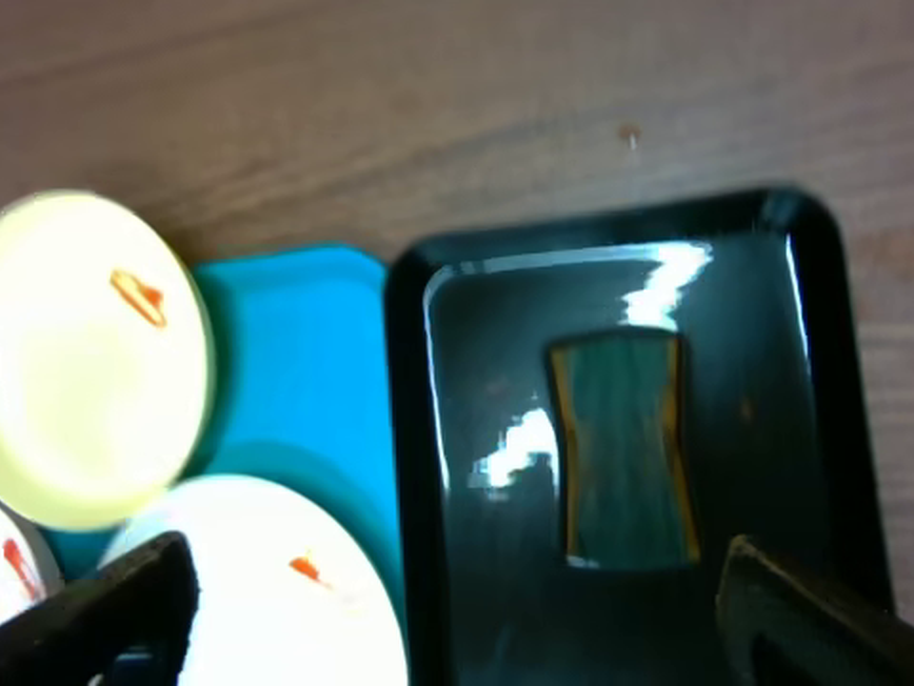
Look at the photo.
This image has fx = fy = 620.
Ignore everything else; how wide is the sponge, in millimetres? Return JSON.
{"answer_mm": 52}
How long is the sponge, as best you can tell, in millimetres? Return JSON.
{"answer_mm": 108}
